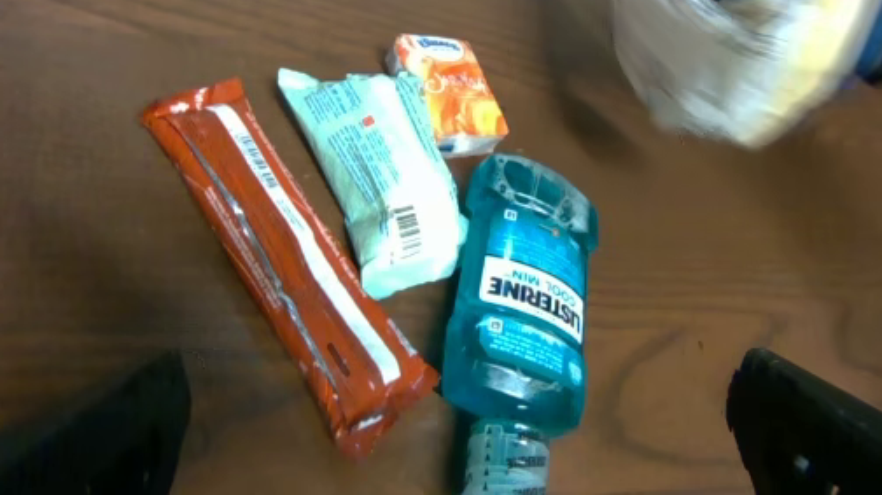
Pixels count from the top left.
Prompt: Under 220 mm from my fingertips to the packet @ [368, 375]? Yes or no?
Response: yes

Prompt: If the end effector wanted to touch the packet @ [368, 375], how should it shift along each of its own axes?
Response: 34 mm to the left, 99 mm down, 101 mm forward

